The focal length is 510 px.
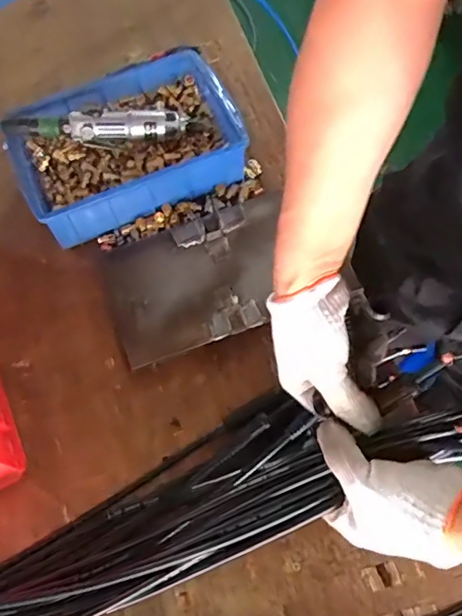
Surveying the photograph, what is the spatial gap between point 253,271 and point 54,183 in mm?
305

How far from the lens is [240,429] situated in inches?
21.52

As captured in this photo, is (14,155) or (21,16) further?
(21,16)

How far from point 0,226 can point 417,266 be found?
1.840 feet

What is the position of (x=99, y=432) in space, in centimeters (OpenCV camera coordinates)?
(-15.1, 14.3, 57.5)

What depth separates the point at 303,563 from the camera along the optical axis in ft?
1.692

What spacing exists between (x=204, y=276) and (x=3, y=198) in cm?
34.1

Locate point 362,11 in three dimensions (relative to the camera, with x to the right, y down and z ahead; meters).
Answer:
(0.087, -0.197, 0.340)

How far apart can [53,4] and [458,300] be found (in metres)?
0.796

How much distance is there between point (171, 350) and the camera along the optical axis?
1.992ft

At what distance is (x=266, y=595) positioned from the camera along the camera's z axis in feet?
1.652

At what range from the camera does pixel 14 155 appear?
690 millimetres

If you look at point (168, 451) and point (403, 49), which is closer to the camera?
point (403, 49)

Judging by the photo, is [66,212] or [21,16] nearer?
[66,212]

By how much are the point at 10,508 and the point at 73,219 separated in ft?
1.136

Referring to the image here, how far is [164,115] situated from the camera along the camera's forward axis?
26.70 inches

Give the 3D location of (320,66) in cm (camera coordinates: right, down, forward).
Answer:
(6.4, -17.4, 36.8)

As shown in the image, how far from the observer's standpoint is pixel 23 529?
0.526 metres

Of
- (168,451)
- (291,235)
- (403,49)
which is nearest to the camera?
(403,49)

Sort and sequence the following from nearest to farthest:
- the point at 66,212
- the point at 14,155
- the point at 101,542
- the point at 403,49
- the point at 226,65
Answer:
the point at 403,49, the point at 101,542, the point at 66,212, the point at 14,155, the point at 226,65

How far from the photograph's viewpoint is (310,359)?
0.432m

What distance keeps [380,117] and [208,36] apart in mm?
623

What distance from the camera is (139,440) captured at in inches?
22.36
